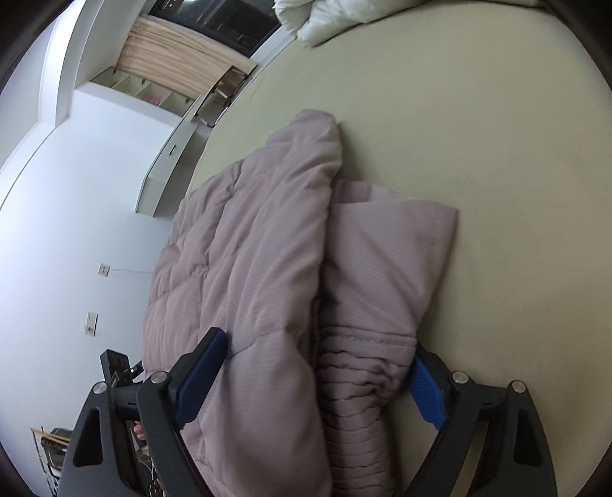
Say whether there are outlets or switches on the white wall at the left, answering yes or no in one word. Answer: Yes
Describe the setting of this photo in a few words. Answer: A bedroom, over a bed
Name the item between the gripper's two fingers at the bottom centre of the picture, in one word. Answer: Jacket
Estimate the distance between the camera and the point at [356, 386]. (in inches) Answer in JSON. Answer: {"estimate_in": 3.4}
